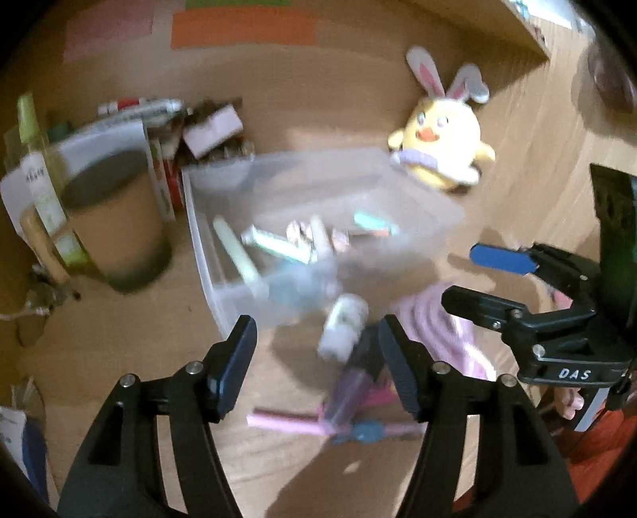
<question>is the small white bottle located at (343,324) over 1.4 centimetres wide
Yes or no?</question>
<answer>Yes.</answer>
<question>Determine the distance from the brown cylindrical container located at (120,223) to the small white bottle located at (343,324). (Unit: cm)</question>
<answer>19.3 centimetres.</answer>
